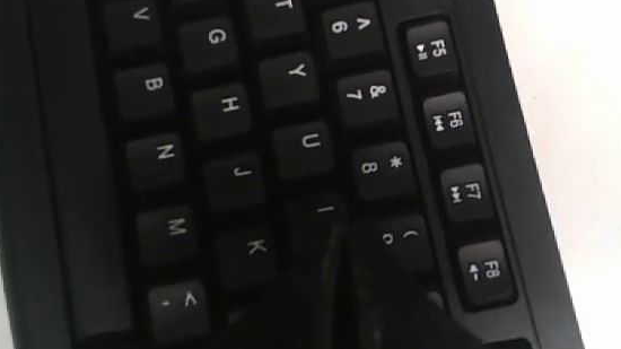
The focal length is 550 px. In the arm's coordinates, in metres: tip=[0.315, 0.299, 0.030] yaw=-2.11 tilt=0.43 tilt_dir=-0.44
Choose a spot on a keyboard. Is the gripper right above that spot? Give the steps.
Keyboard: pixel (251, 62)
Spot straight below the gripper: (344, 276)
Offset right in the image: about -0.027 m
Offset up in the image: about 0.054 m
Image right, in the arm's axes = (cos(yaw), sin(yaw)) = (cos(-2.11), sin(-2.11)) = (-0.513, -0.858)
Image up, in the arm's axes = (-sin(yaw), cos(yaw)) = (0.858, -0.513)
Move = offset right * image right + offset up * image up = -0.027 * (-0.513, -0.858) + 0.054 * (0.858, -0.513) = (0.060, -0.005) m
New position = tip + move = (0.315, 0.299) + (0.060, -0.005) = (0.375, 0.294) m
Length of the move = sqrt(0.060^2 + (-0.005)^2) = 0.060 m
Lined up (within 0.02 m)? 0.060 >= 0.02, so no
